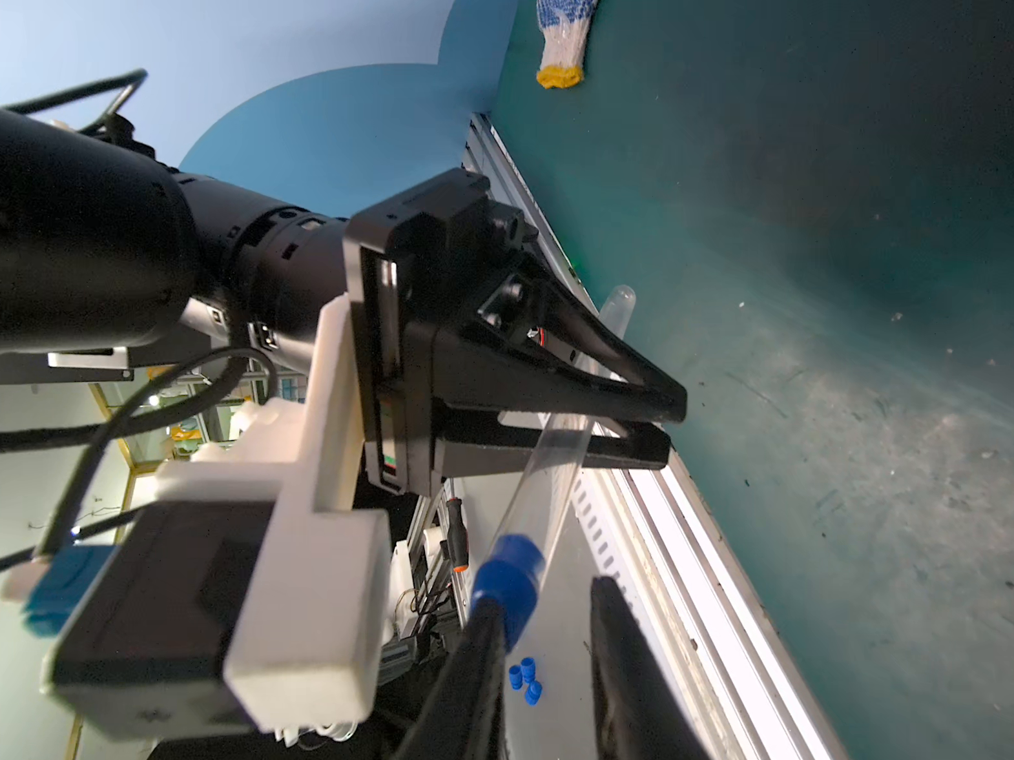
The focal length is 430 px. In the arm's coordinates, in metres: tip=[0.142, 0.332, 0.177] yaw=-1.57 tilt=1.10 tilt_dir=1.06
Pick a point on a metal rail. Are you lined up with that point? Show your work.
Metal rail: at (677, 576)
Going straight down, the gripper lands at: (542, 610)
Offset right in the image ≈ -0.121 m (as if seen from straight overhead; perspective puts the point's pixel right of the landing spot)
Offset up in the image ≈ -0.083 m (as if seen from straight overhead; perspective puts the point's pixel above the landing spot)
Image right, in the arm's axes = (cos(yaw), sin(yaw)) = (cos(-1.57), sin(-1.57)) = (0.001, -1.000)
Image up, in the arm's axes = (-sin(yaw), cos(yaw)) = (1.000, 0.001)
Move = offset right * image right + offset up * image up = -0.121 * (0.001, -1.000) + (-0.083) * (1.000, 0.001) = (-0.083, 0.121) m
Goal = tip + move = (0.142, 0.332) + (-0.083, 0.121) = (0.059, 0.453) m
Distance to move = sqrt((-0.083)^2 + 0.121^2) = 0.147 m
Lined up (within 0.02 m)? 0.147 >= 0.02, so no
